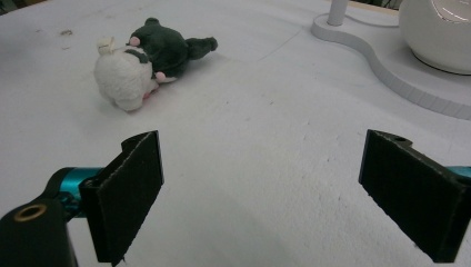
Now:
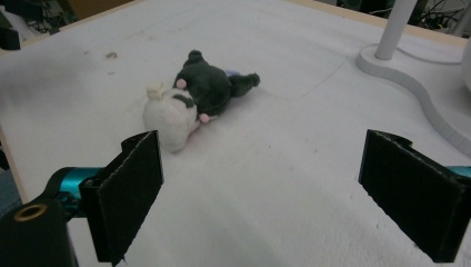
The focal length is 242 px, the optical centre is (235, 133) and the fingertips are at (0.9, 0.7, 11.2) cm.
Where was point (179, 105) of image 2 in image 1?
[132, 58]
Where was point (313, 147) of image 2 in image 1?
[270, 100]
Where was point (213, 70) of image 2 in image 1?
[168, 30]
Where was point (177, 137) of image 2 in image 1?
[131, 91]
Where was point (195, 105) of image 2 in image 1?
[149, 62]
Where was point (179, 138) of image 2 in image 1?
[133, 93]
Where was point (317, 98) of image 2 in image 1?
[273, 60]
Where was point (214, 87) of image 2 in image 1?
[169, 44]
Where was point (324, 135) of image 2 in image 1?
[280, 89]
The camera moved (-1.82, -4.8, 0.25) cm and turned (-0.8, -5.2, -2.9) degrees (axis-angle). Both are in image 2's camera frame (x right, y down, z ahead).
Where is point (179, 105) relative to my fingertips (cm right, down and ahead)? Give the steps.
In image 1: (132, 58)
Lens distortion: small
Without the rotation = (132, 58) rotated by (0.8, 5.2, 2.9) degrees = (160, 52)
Shift in y = 52 - 105 = -53 px
Pixels from centre = 52 - 133 = -81 px
Depth = (focal length · move down - pixels from centre · move ahead) / shift = (242 · (-4.8) - (-81) · 0.25) / (-53) = (-1161.6 - (-20.25)) / (-53) = -1141.35 / (-53) = 21.5 cm
Right of the camera = (x - centre x) · depth / focal length = (179 - 235) · 21.5 / 242 = -5.0 cm
Down from the camera = (y - centre y) · depth / focal length = (105 - 133) · 21.5 / 242 = -2.5 cm
Offset = (right, down, depth) - fingertips = (-5.0, -2.5, 21.5) - (0.9, 0.7, 11.2) = (-5.9, -3.2, 10.3) cm
Would the fingertips close on that exact spot? no
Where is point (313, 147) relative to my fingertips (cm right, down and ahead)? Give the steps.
In image 1: (270, 100)
Lens distortion: small
Without the rotation = (270, 100) rotated by (0.8, 5.2, 2.9) degrees = (295, 98)
Shift in y = 98 - 147 = -49 px
Pixels from centre = 98 - 133 = -35 px
Depth = (focal length · move down - pixels from centre · move ahead) / shift = (242 · (-4.8) - (-35) · 0.25) / (-49) = (-1161.6 - (-8.75)) / (-49) = -1152.85 / (-49) = 23.5 cm
Right of the camera = (x - centre x) · depth / focal length = (313 - 235) · 23.5 / 242 = 7.6 cm
Down from the camera = (y - centre y) · depth / focal length = (147 - 133) · 23.5 / 242 = 1.4 cm
Offset = (right, down, depth) - fingertips = (7.6, 1.4, 23.5) - (0.9, 0.7, 11.2) = (6.7, 0.7, 12.3) cm
Would the fingertips close on that exact spot? no
